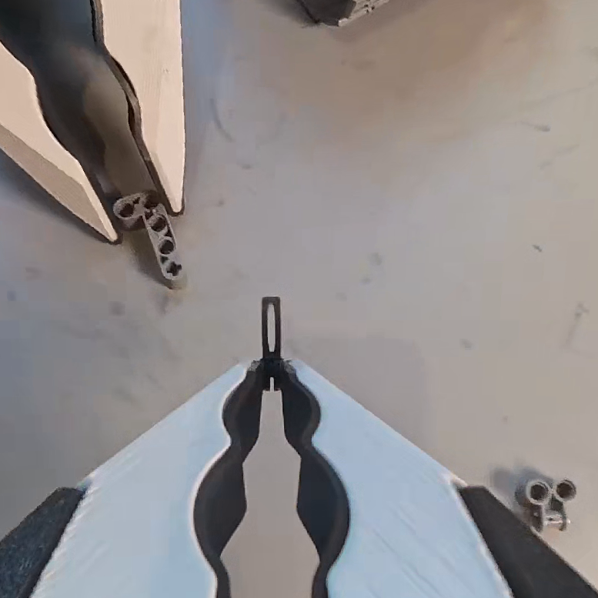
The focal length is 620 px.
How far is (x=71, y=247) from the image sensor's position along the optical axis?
0.203m

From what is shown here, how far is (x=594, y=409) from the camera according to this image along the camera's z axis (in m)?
0.192

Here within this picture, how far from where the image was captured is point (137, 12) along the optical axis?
0.175m

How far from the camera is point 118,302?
0.644 feet

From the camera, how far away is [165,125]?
189 mm

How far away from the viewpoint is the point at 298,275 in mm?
204
